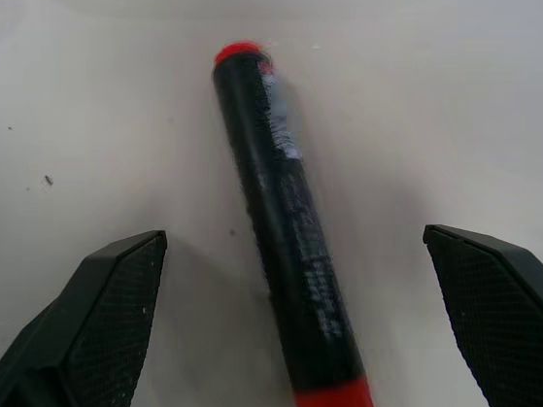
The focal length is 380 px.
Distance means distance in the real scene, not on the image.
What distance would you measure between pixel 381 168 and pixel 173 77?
0.07 meters

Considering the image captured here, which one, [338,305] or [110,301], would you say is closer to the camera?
[110,301]

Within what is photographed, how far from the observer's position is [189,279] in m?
0.10

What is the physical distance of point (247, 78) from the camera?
104 mm

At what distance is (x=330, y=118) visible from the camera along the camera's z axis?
0.12 metres

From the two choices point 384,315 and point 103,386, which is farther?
point 384,315

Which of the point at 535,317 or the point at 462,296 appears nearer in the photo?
the point at 535,317

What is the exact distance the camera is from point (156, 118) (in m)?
0.11

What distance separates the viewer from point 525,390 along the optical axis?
65mm

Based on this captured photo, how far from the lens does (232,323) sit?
9.9 cm

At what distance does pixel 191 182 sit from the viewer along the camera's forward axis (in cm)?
10.9

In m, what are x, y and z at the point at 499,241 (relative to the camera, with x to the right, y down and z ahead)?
(0.048, 0.008, 0.080)

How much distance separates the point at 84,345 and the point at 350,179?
8.2 centimetres

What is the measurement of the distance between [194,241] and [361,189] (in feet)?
0.17

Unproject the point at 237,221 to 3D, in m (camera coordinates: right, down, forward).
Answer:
(-0.010, 0.005, 0.108)

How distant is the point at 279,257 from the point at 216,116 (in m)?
0.05

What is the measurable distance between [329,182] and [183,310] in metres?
0.05

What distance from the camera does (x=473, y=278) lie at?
0.262 feet

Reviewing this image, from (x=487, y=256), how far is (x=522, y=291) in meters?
0.01

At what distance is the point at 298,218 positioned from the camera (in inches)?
3.76

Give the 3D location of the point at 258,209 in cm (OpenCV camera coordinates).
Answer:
(-0.3, 0.2, 9.7)
